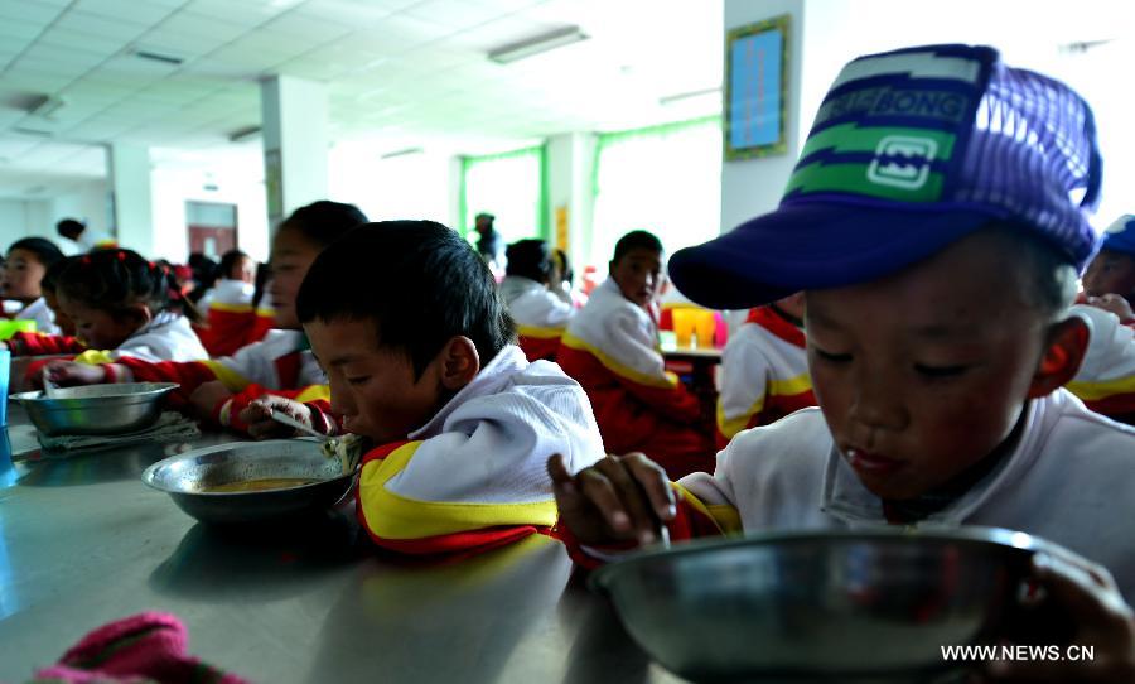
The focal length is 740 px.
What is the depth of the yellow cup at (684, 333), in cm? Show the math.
Edge pixels: (684, 313), (684, 348)
Physical span ≈ 24.1 cm
Apparent span = 348 - 313 = 35 px
Depth = focal length × physical span / apparent span = 740 × 24.1 / 35 = 509.5 cm
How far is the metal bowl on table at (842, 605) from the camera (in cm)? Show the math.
Edge pixels: (596, 576), (1029, 576)
Physical span ≈ 19.3 cm
Apparent span = 1029 - 596 = 433 px
Depth = focal length × physical span / apparent span = 740 × 19.3 / 433 = 33.0 cm
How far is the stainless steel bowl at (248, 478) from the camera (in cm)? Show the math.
Edge pixels: (150, 487), (352, 471)
Physical span ≈ 27.8 cm
Apparent span = √((352 - 150)² + (487 - 471)²) = 203 px
Depth = focal length × physical span / apparent span = 740 × 27.8 / 203 = 101.3 cm
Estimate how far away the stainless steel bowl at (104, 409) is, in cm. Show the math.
Edge pixels: (12, 397), (175, 389)
Physical span ≈ 30.6 cm
Apparent span = √((175 - 12)² + (397 - 389)²) = 163 px
Depth = focal length × physical span / apparent span = 740 × 30.6 / 163 = 138.9 cm
